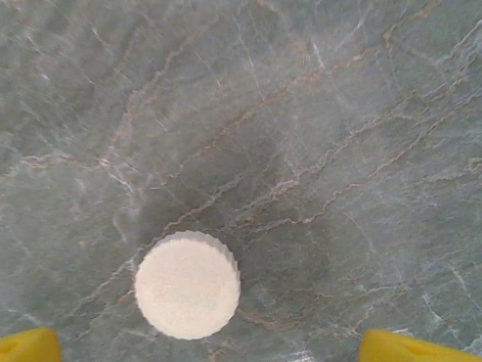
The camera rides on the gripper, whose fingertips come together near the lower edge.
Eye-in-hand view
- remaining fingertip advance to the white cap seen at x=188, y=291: 4.9 centimeters.
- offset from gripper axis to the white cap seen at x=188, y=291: 0.8 centimeters left, then 2.2 centimeters down.
